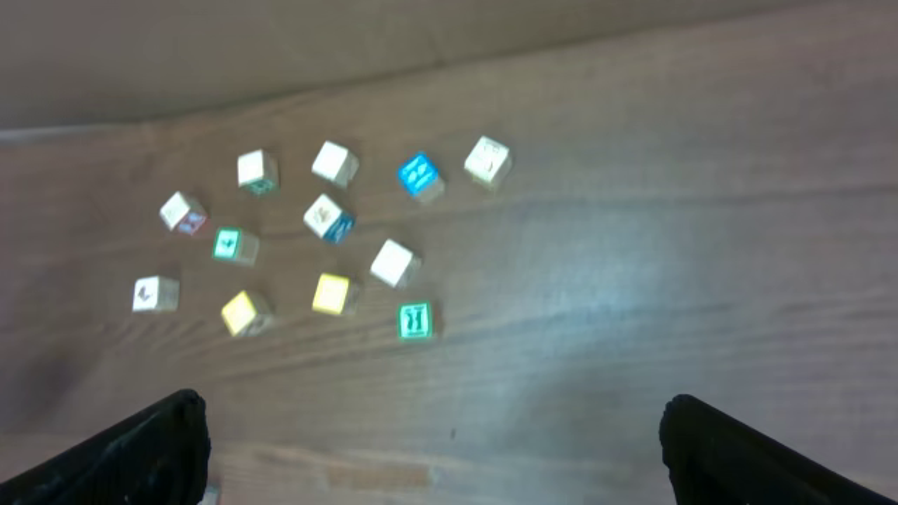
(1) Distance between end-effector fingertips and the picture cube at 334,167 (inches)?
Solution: 15.0
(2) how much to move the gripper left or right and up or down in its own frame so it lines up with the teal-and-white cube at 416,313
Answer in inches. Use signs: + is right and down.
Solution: (-1.0, 5.4)
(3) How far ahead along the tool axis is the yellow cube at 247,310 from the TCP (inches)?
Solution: 11.5
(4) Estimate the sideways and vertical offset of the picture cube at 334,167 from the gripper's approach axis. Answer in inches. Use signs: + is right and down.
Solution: (-4.3, 1.5)
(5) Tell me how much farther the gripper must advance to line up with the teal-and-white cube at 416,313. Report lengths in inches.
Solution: 10.1
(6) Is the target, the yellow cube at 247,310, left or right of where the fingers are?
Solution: left
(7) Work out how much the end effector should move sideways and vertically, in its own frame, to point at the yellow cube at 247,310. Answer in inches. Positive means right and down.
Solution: (-7.4, 6.2)
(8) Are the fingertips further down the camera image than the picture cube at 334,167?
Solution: yes
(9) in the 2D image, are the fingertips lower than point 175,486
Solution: no
